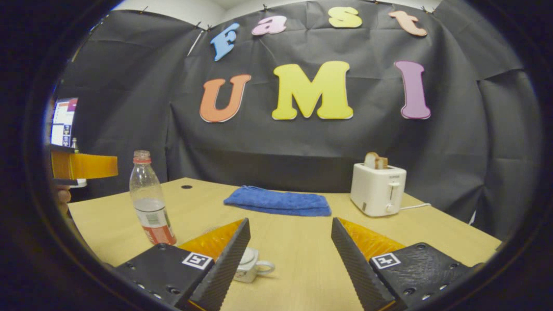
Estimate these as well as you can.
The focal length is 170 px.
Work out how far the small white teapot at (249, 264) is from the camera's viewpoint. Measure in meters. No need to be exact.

0.18 m

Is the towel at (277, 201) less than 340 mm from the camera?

no

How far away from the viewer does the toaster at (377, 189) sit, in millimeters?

395 mm

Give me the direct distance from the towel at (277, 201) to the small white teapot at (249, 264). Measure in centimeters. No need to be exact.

37 cm

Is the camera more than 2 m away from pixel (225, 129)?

no

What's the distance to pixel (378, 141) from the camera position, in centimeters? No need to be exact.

56 cm

